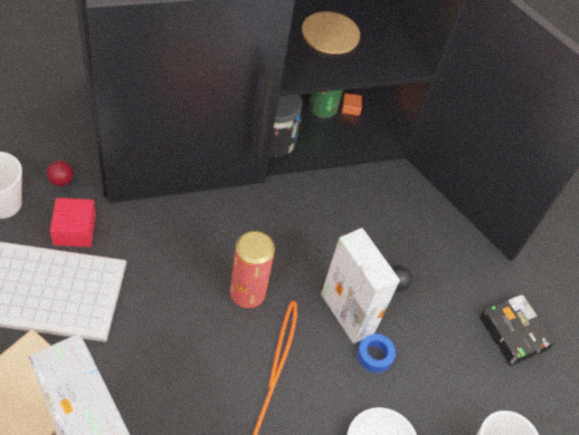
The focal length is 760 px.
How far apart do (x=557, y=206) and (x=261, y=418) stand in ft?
2.145

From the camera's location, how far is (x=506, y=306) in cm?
116.1

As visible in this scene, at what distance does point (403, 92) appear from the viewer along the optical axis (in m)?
1.296

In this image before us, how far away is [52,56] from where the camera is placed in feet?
4.526

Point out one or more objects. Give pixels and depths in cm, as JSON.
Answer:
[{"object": "box", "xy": [358, 285], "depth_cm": 103.6}, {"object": "coaster", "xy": [330, 33], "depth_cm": 120.2}]

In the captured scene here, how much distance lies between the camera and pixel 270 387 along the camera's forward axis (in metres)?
1.062

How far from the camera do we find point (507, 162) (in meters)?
1.144

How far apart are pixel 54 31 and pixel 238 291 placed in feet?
2.174

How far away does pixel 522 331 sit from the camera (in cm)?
113.9

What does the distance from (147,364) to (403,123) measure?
596 millimetres

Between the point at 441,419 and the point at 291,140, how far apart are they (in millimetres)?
505

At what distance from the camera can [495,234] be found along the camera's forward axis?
4.071 feet

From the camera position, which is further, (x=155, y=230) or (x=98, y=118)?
(x=155, y=230)

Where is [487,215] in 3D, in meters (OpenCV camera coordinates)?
(0.322, -0.004, 1.236)

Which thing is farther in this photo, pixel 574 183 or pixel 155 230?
pixel 574 183

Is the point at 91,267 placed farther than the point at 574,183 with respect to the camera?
No

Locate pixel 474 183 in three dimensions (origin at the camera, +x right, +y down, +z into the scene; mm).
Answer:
(298, -55, 1225)

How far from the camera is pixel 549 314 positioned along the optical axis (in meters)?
1.195
